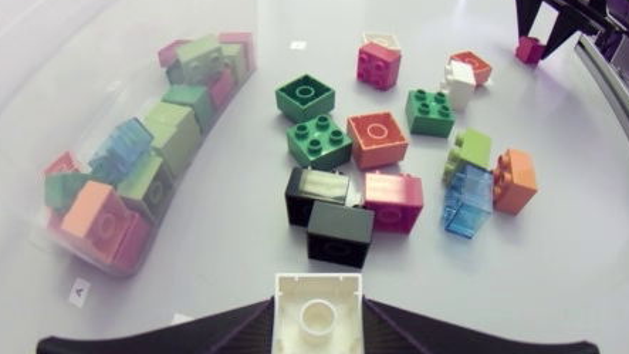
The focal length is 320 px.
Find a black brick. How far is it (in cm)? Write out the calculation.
Position in the image: (341, 232)
Endpoints: (307, 228), (369, 240)
Size in the image = √((369 − 307)² + (240 − 228)²) = 63 px
Actual size ≈ 3.0 cm
Distance from the camera = focal length × actual size ÷ size in the image = 320 × 3.0 ÷ 63 = 15.2 cm
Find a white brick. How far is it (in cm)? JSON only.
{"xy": [318, 316], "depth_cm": 11.4}
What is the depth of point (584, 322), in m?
0.15
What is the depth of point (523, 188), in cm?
17.1
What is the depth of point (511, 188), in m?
0.17
